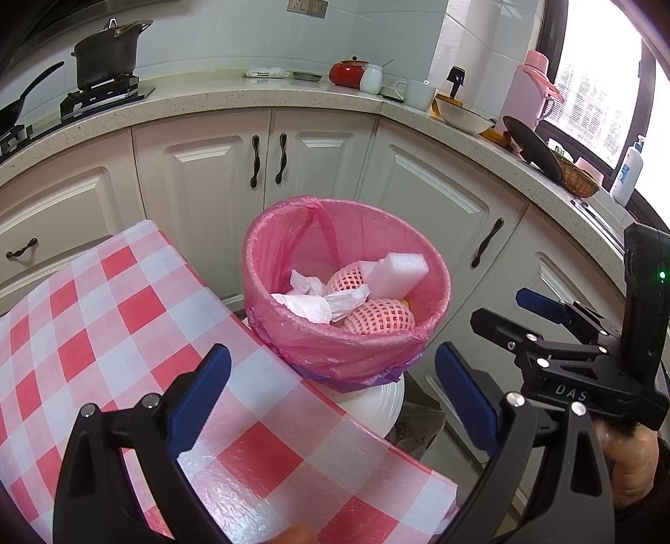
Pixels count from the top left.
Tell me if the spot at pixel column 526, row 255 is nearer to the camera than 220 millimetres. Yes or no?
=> no
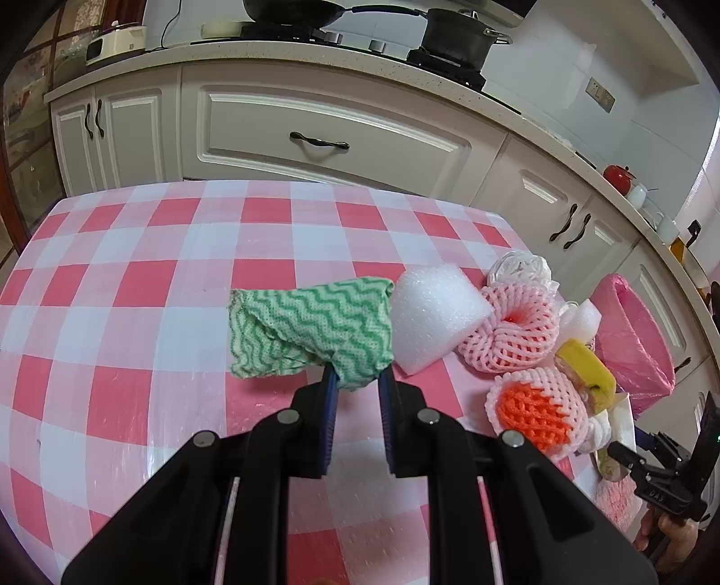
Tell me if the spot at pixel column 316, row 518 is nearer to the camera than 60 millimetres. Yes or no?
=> no
